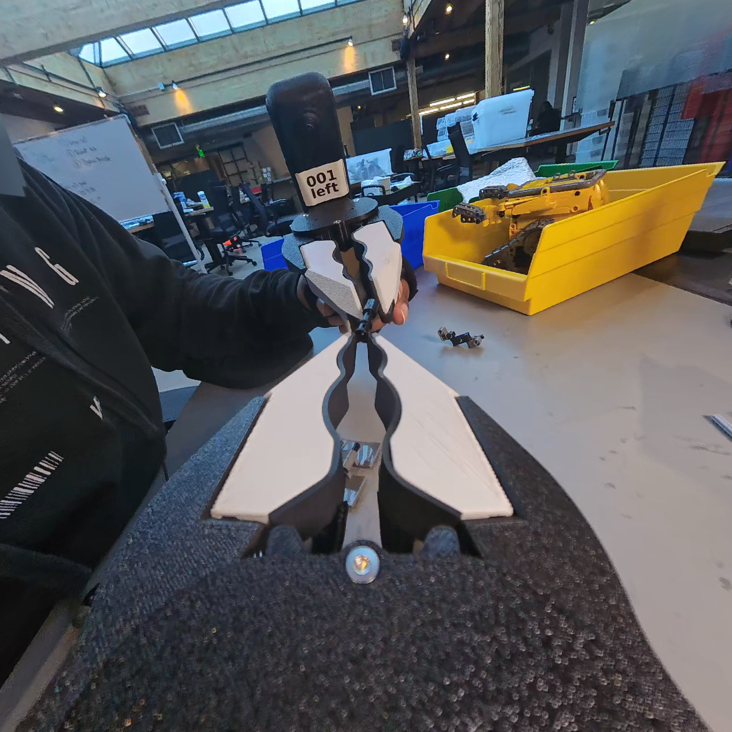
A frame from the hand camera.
Query: So how far is the toy vehicle near column 535, row 210 from point column 716, row 188, in centimeters? Just the number.
Result: 451.0
Query: In terms of distance to the camera, which is greater: point column 154, row 241 or the toy vehicle near column 535, row 210?
Result: point column 154, row 241
Query: Give me the range from the camera to point column 652, row 150. Measure in centimeters. Just the number.
Result: 384.7
